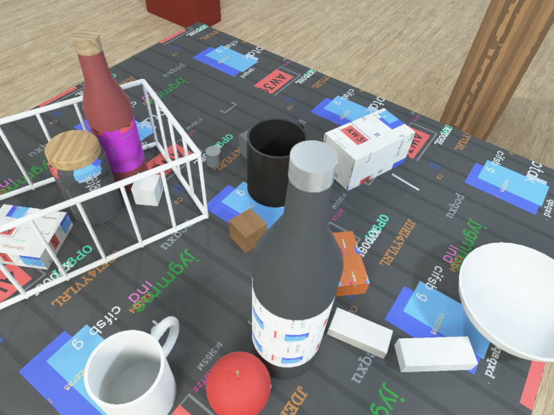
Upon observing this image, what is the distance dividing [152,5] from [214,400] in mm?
2533

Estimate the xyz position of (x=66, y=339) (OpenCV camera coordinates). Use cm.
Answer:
(-24.3, 15.2, 48.1)

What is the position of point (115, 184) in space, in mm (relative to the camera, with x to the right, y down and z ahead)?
(-182, -26, 470)

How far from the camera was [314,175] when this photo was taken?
0.821 feet

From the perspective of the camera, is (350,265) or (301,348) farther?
(350,265)

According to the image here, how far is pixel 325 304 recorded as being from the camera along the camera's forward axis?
346mm

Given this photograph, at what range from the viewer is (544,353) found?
47.6 cm

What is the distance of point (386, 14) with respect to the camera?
261.8 cm

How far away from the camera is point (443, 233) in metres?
0.609

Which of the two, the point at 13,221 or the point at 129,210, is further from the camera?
the point at 129,210

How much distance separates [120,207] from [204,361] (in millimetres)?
262

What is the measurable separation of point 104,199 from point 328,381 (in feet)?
1.206

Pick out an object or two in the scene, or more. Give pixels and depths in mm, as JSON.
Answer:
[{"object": "cylinder", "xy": [213, 156], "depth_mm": 656}, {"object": "box", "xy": [25, 241], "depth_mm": 531}, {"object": "bowl", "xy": [511, 298], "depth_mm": 539}]

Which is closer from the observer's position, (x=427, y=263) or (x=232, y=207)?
(x=427, y=263)

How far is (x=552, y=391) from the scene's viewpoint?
1.154 meters

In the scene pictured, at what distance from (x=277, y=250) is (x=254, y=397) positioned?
0.578 ft

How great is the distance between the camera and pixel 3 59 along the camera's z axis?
2085mm

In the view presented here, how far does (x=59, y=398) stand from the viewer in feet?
1.442
